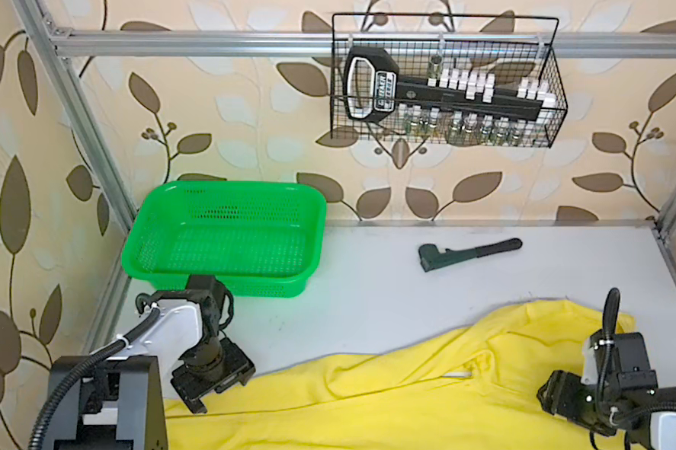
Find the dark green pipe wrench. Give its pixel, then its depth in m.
(430, 257), 1.156 m
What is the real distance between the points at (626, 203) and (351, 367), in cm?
71.7
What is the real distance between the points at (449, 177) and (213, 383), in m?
0.639
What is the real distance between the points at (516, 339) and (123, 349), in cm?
68.9
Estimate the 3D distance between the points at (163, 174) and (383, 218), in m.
0.478
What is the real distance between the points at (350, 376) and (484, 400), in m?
0.232
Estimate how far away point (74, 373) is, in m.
0.474
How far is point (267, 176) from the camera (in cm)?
116.8
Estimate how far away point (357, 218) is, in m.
1.264
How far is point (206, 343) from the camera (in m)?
0.775
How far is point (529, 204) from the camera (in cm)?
123.2
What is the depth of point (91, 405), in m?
0.538
